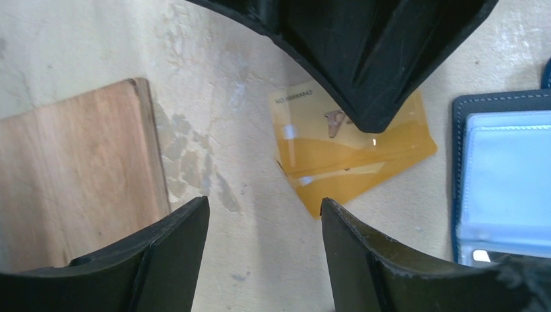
- Check: the spot at x=476, y=187 nearer than 3 inches to camera?
= nope
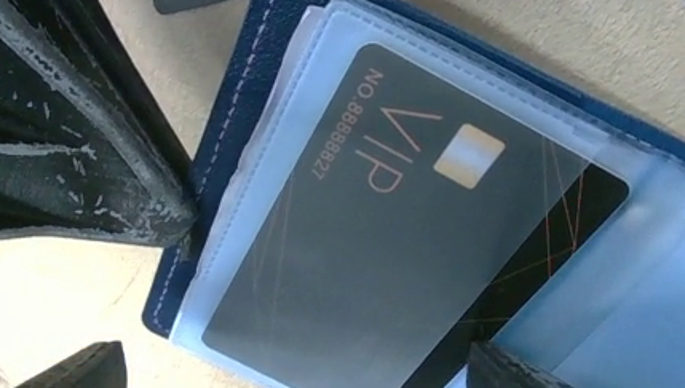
- Check: the spot at x=45, y=138 nearer than 8 inches to camera?
= yep
